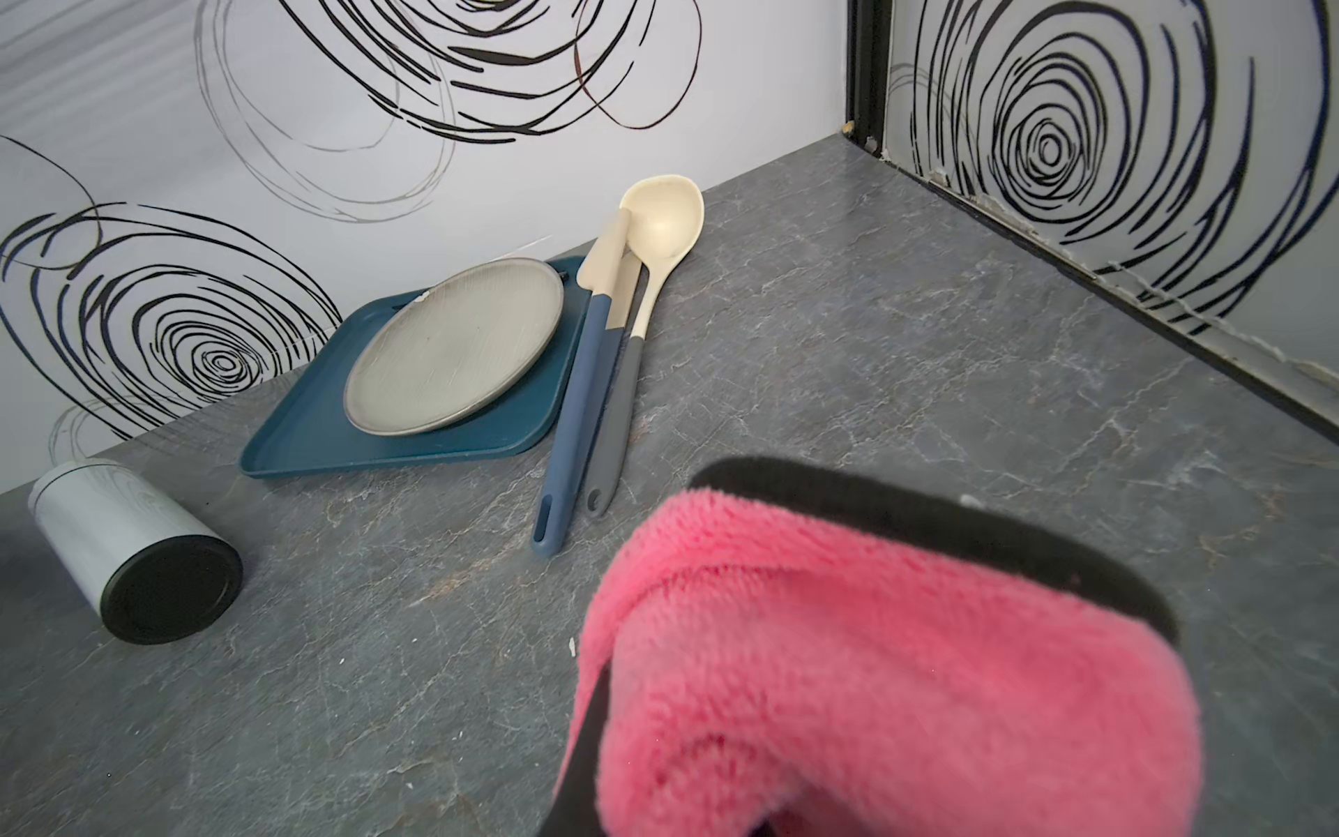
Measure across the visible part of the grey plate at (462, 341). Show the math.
True span ≈ 20.0 cm
Opposite edges: (348, 419), (560, 278)
Span in pixels = √((560 − 348)² + (419 − 278)²) = 255 px
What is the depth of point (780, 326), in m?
0.33
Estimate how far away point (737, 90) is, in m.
0.47
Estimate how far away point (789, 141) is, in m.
0.51
